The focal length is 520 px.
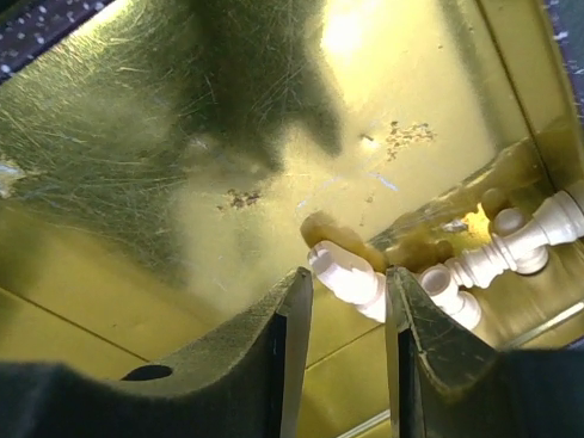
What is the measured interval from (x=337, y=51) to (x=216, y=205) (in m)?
0.06

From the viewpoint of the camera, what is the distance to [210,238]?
0.18m

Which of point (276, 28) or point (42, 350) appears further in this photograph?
point (42, 350)

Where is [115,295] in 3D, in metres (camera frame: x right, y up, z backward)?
(-0.059, -0.026, -0.188)

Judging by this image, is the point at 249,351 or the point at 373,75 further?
the point at 373,75

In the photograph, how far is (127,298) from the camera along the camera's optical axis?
19.0cm

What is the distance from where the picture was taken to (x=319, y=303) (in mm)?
210

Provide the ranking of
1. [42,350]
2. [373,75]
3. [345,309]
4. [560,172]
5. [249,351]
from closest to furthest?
1. [249,351]
2. [373,75]
3. [560,172]
4. [42,350]
5. [345,309]

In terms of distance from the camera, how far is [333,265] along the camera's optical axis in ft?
0.57

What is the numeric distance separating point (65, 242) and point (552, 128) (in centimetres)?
15.6

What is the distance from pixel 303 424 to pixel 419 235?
89 mm

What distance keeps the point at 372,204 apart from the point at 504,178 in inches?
1.98

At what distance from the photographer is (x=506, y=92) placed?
156 millimetres

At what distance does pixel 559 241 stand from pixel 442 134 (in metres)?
0.06

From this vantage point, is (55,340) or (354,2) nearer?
(354,2)

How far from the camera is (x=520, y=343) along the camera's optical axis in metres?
0.18

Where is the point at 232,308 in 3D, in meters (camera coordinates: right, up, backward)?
(-0.022, -0.034, -0.204)

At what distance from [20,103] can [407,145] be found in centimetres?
10.7

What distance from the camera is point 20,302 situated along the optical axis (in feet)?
0.60

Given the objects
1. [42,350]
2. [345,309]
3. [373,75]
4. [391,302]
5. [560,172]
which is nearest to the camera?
[391,302]

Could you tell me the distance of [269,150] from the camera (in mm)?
159

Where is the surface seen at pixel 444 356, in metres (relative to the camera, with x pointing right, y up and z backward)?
(0.024, -0.021, -0.078)

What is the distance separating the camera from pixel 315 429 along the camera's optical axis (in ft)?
0.68
